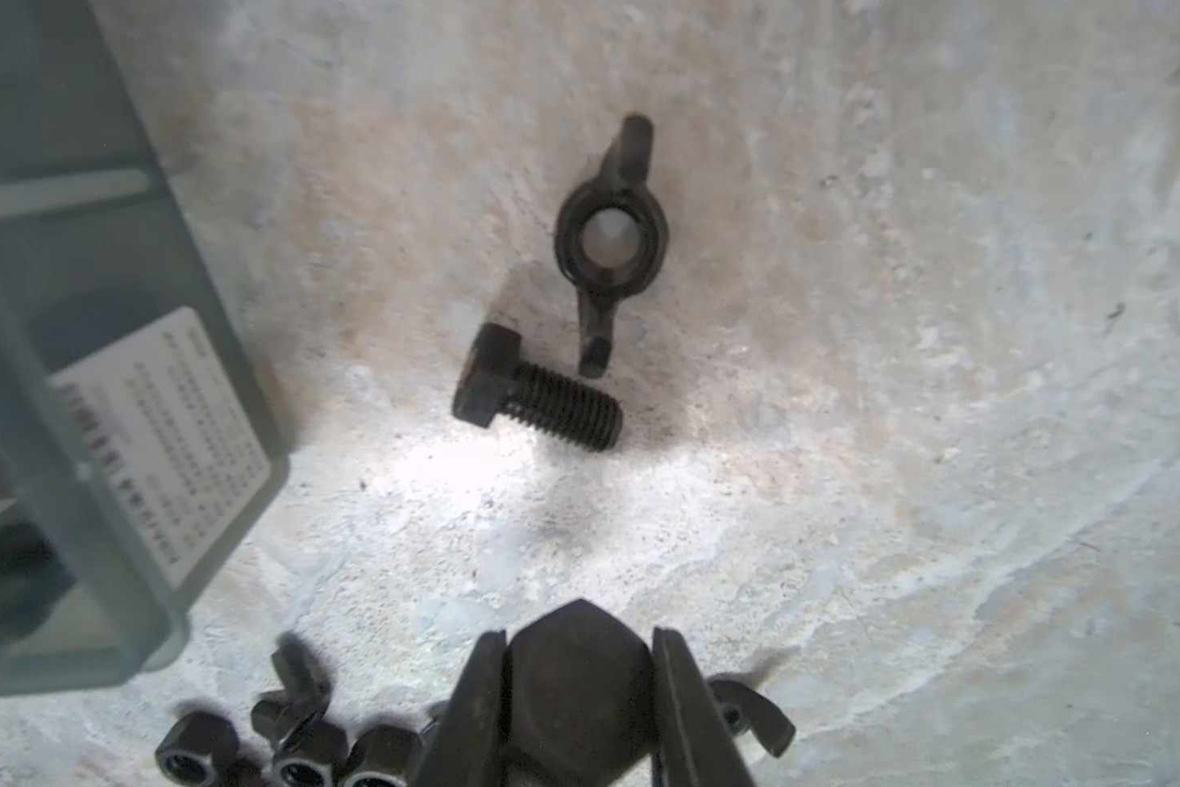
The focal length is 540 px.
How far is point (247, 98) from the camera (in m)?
0.097
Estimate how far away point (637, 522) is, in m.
0.127
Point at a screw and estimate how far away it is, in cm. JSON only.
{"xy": [505, 385], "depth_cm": 10.2}
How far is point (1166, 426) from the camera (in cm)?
11.0
